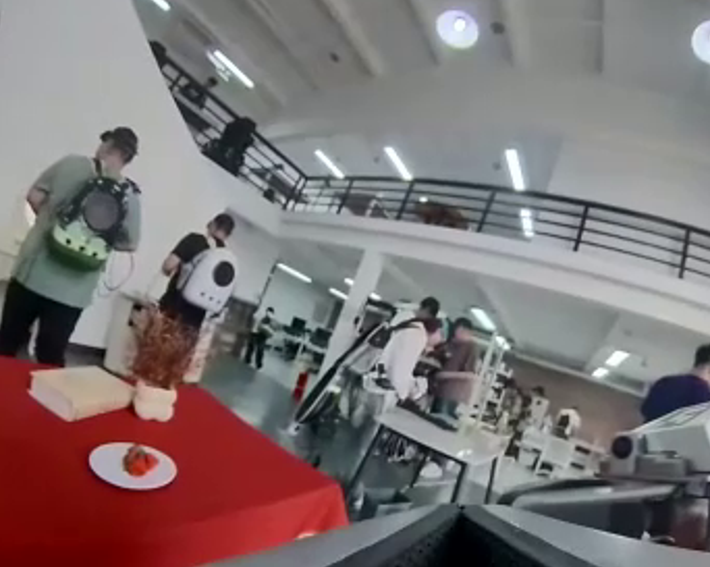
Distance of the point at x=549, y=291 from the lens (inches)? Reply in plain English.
The camera is separated from the point at x=549, y=291 by 120.2 in.
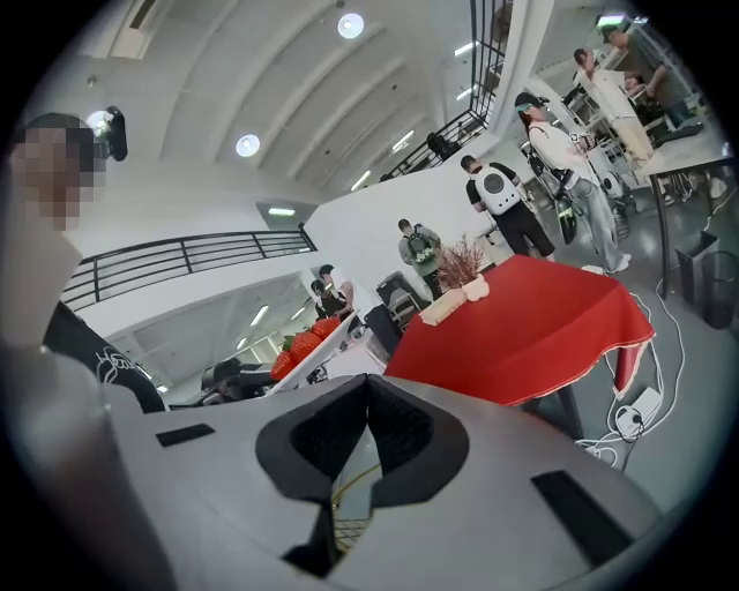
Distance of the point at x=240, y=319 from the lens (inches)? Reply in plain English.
The camera is separated from the point at x=240, y=319 by 145.4 in.
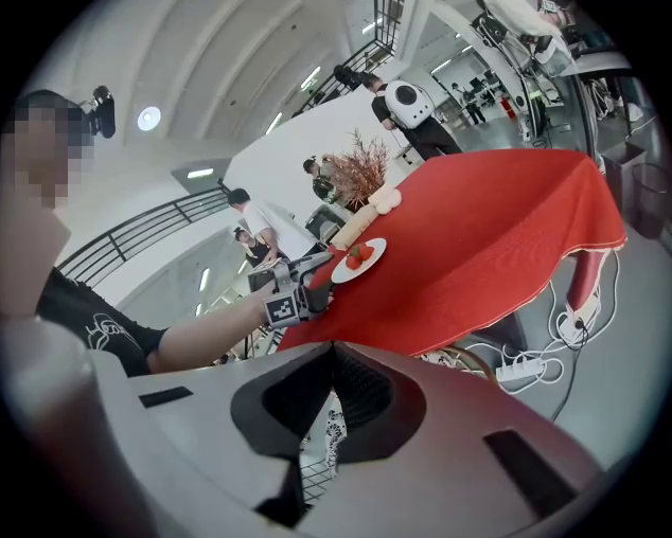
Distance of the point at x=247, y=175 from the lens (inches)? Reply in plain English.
The camera is separated from the point at x=247, y=175 by 122.8 in.
